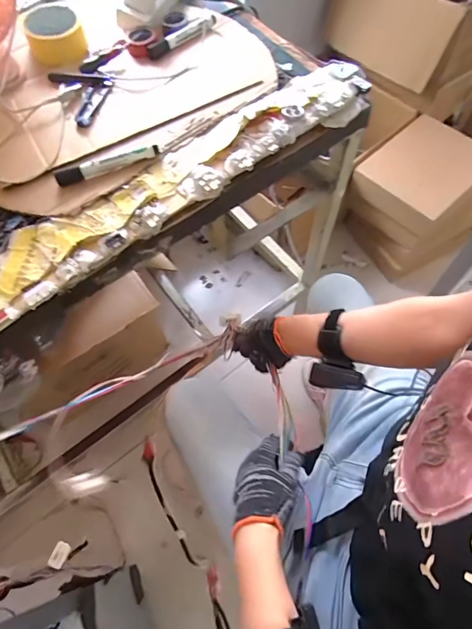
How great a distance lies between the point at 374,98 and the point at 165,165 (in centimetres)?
95.7

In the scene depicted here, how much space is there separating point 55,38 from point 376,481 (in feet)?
2.42

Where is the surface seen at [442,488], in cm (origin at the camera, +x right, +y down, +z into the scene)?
(12.4, 10.4, 23.2)

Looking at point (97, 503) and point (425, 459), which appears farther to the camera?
point (97, 503)

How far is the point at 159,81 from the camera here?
0.56 metres

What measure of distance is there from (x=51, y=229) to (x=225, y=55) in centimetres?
38.1

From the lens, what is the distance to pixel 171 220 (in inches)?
18.94

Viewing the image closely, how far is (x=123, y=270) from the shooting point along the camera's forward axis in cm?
49.2

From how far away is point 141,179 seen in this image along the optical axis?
48.2 centimetres

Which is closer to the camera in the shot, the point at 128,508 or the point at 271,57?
the point at 271,57

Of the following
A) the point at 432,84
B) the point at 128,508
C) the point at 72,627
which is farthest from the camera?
the point at 432,84

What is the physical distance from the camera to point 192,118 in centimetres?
53.2

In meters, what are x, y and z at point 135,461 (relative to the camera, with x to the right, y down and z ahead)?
(-0.283, 0.413, 1.089)

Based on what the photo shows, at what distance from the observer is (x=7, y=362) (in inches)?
27.93

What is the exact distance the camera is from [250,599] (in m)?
0.37

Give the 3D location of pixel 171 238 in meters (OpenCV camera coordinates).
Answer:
(-0.085, -0.100, 0.511)

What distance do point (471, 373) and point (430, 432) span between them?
0.166 ft

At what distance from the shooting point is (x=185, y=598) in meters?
0.95

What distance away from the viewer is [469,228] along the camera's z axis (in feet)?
4.28

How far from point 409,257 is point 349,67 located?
76.9cm

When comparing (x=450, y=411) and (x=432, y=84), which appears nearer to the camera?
(x=450, y=411)

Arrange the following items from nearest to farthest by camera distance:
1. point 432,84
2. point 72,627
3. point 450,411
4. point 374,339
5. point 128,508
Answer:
point 450,411
point 374,339
point 72,627
point 128,508
point 432,84

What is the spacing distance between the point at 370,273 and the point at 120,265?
1052 mm
